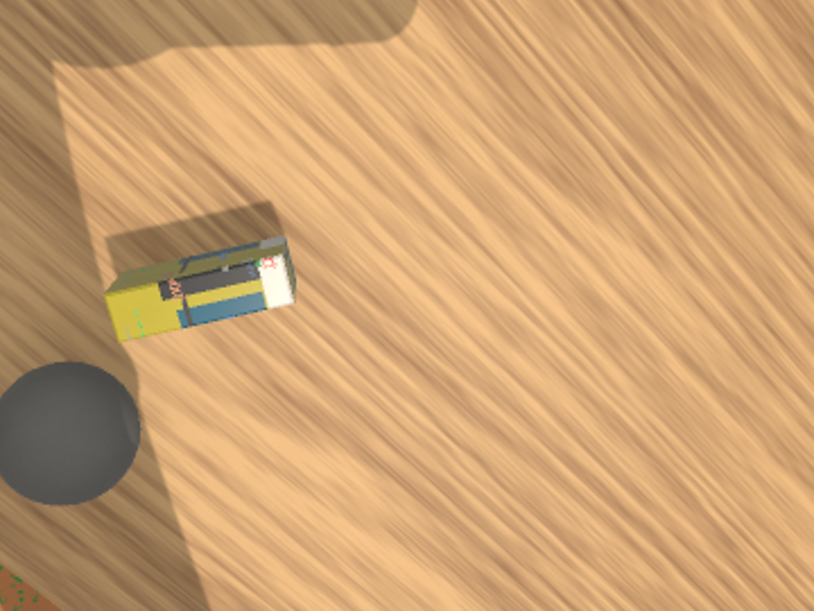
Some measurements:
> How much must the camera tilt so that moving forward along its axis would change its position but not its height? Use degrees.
73
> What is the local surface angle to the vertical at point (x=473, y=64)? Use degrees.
90
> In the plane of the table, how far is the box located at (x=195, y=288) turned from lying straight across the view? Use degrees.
12
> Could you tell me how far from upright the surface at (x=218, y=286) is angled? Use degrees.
90
